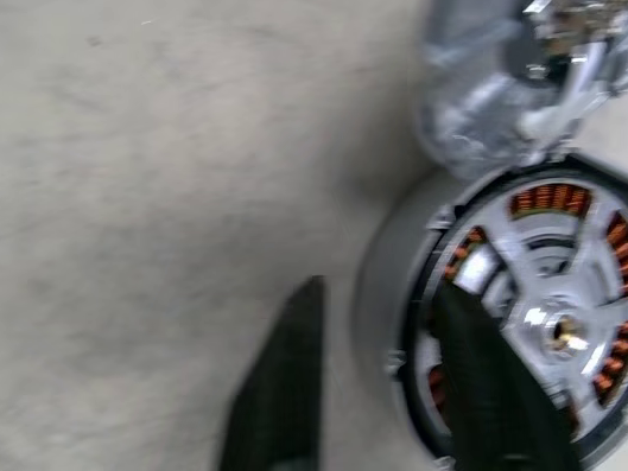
| pixel x=395, y=173 → pixel x=507, y=347 length (m) | 0.057 |
| can see the housing | yes |
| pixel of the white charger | no white charger visible |
| pixel x=17, y=83 distance from lens (m) | 0.089 |
| the rotor at x=569, y=318 depth value (m) | 0.114 |
